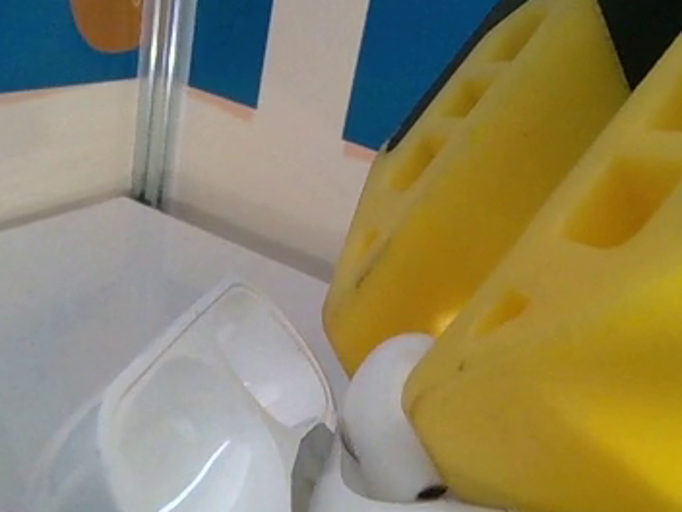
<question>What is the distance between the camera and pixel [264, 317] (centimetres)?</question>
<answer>9.1 centimetres</answer>
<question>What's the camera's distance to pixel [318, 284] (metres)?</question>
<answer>0.784 metres</answer>
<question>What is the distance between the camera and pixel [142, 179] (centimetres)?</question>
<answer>94.5 centimetres</answer>
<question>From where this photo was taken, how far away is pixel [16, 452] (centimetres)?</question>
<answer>49.1 centimetres</answer>
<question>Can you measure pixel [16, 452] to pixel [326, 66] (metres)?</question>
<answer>0.494 metres</answer>
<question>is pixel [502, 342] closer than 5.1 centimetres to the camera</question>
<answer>No</answer>
